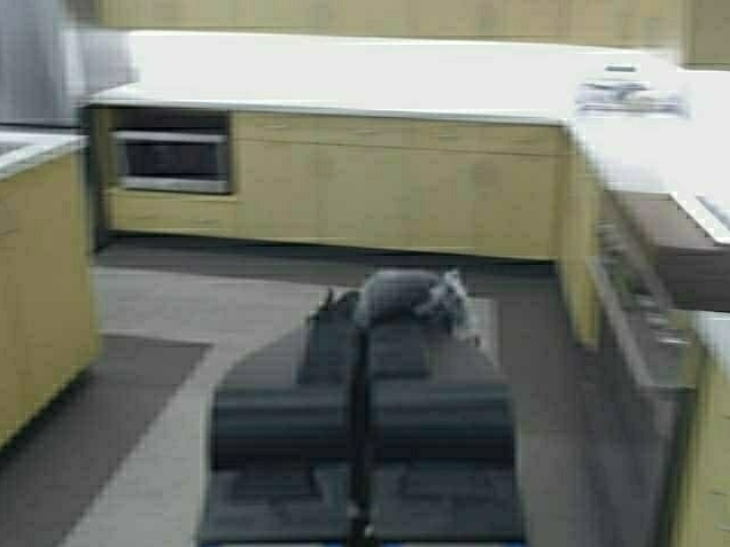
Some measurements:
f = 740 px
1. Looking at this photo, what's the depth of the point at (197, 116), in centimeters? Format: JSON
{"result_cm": 347.8}
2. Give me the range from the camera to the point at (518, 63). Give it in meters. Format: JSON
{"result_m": 3.424}
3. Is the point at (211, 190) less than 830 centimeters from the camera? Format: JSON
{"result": true}
